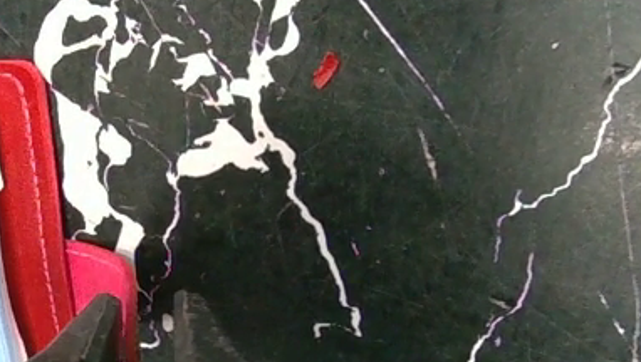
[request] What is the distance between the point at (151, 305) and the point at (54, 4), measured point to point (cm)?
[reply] Close to 6.9cm.
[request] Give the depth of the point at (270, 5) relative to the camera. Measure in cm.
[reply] Somewhere near 13.3cm.
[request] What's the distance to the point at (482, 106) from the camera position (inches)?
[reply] The depth is 5.2in.
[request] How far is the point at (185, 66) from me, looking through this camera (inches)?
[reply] Somewhere near 5.5in.
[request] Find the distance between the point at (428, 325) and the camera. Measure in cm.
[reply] It's 15.0cm away.
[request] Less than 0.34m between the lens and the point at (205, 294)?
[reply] yep
